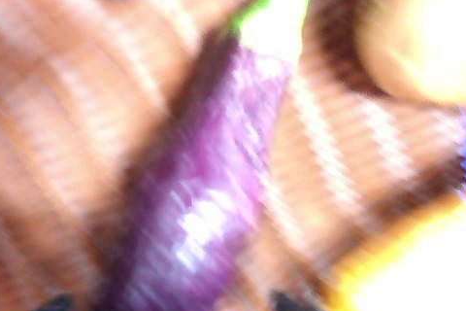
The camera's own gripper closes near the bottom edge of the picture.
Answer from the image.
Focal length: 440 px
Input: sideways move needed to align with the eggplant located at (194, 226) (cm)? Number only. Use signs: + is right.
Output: +0.7
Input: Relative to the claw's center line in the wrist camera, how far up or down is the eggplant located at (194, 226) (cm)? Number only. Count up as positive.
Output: +1.7
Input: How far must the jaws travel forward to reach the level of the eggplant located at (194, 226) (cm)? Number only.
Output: 2.1
